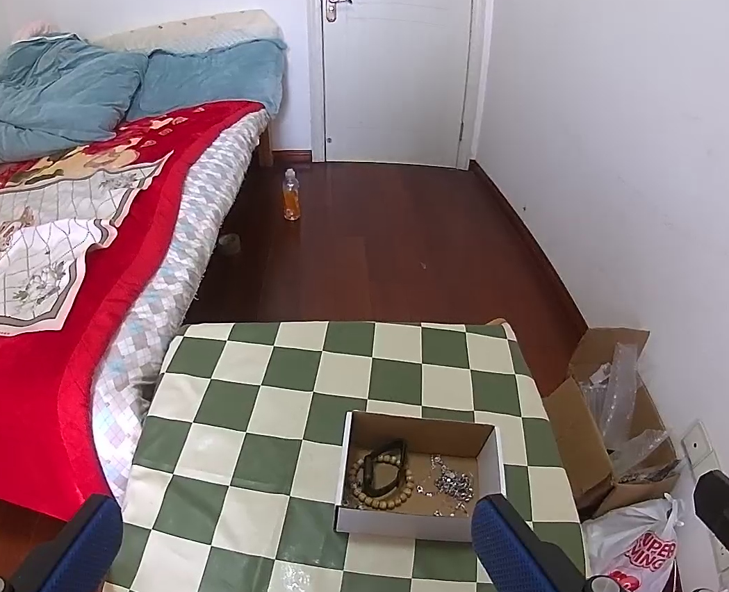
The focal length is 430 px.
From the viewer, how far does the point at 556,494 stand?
474 millimetres

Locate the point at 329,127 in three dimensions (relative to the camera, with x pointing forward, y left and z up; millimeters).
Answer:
(2327, 167, 978)

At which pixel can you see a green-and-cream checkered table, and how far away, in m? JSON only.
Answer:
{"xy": [263, 526], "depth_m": 0.414}

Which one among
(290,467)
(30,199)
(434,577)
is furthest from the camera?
(30,199)

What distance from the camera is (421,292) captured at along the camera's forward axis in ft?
4.96

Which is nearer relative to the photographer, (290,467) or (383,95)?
(290,467)

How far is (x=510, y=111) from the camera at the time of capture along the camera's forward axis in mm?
1904

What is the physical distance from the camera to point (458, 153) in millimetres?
2466

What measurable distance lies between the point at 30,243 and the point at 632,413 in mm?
1590

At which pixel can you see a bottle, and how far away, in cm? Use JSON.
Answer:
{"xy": [291, 196], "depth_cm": 180.8}

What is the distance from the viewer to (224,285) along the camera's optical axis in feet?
4.80

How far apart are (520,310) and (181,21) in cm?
213.0

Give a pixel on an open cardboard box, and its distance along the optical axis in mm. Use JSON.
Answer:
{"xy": [611, 428], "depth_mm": 953}

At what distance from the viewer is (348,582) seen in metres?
0.37

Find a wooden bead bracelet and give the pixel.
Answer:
(388, 503)

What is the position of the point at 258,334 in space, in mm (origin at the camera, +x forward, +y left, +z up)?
(656, 166, -60)

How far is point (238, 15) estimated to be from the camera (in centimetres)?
181.2

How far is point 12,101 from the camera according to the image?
1326 millimetres

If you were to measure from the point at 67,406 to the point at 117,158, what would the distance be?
43.56 inches

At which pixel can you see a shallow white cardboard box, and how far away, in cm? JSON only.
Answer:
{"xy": [492, 449], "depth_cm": 46.2}

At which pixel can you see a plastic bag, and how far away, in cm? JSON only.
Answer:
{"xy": [639, 547], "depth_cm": 64.0}

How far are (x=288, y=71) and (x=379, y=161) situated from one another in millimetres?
759
